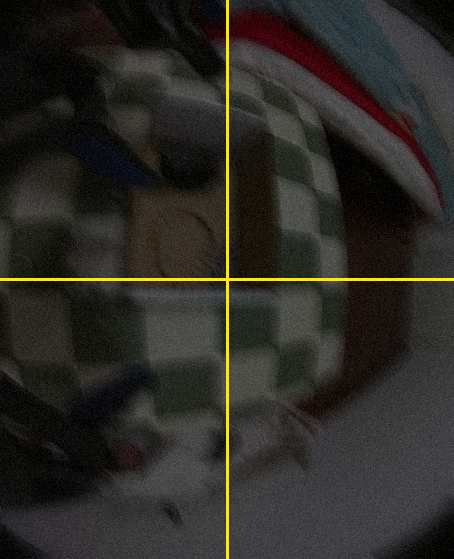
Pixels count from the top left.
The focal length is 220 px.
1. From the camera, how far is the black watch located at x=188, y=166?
0.174 m
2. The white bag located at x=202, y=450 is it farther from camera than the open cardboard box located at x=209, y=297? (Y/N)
Y
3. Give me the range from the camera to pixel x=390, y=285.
1.259 m
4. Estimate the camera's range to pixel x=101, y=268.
0.191 m
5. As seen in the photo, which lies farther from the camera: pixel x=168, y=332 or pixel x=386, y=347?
Pixel x=386, y=347
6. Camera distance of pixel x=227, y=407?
0.243 m
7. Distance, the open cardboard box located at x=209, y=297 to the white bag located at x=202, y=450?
0.587 m
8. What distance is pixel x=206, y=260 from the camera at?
0.224 m
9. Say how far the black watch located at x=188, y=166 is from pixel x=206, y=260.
0.097 m
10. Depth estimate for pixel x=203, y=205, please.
0.230 m
